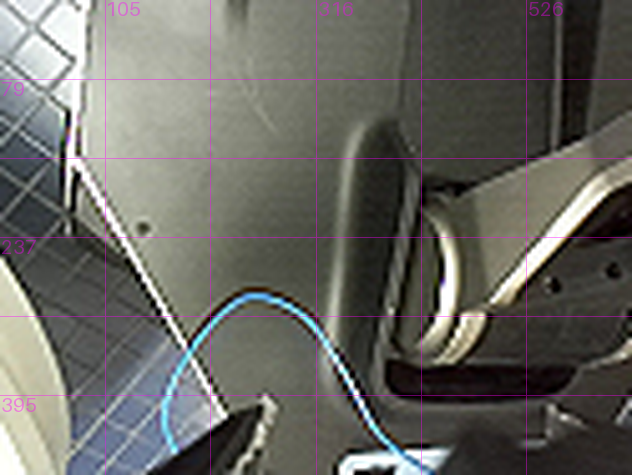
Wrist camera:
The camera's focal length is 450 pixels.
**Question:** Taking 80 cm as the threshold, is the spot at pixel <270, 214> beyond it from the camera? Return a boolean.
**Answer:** False

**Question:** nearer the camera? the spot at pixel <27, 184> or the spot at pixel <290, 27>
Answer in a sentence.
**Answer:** The spot at pixel <290, 27> is nearer the lens.

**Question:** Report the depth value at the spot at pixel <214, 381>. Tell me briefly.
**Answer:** Depth: 33.4 cm.

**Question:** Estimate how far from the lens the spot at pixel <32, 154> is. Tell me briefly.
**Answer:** Roughly 55.0 cm.

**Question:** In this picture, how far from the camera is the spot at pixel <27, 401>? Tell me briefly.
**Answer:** Roughly 20.3 cm.

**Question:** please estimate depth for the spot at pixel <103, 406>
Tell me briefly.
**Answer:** Estimated at 64.0 cm.

